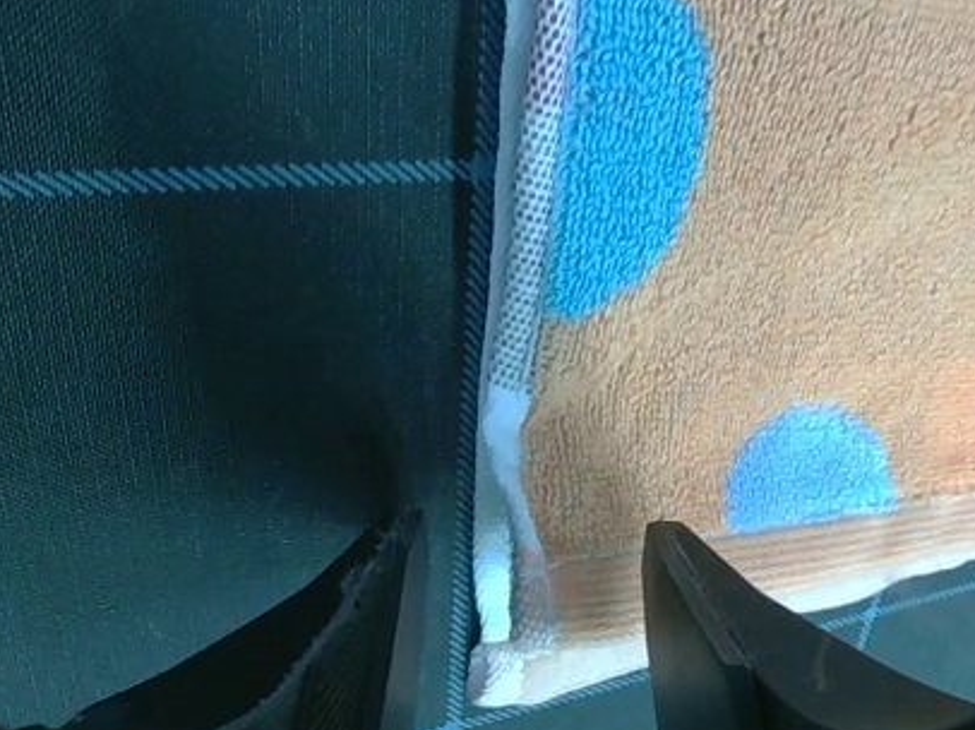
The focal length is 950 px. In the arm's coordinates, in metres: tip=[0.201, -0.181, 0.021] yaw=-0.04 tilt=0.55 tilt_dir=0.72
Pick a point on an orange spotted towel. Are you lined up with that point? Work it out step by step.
Orange spotted towel: pixel (906, 205)
Going straight down, the gripper lands at: (522, 525)
Error right in the picture ≈ 0.067 m
Error up in the picture ≈ 0.046 m
Picture right, in the arm's axes = (cos(yaw), sin(yaw)) = (cos(-0.04), sin(-0.04)) = (0.999, -0.040)
Picture up, in the arm's axes = (-sin(yaw), cos(yaw)) = (0.040, 0.999)
Move = error right · picture right + error up · picture up = 0.067 · (0.999, -0.040) + 0.046 · (0.040, 0.999) = (0.069, 0.043) m
Goal = tip + move = (0.201, -0.181) + (0.069, 0.043) = (0.270, -0.138) m
Length of the move = √(0.069² + 0.043²) = 0.081 m
Lined up (within 0.02 m)? 0.081 ≥ 0.02, so no
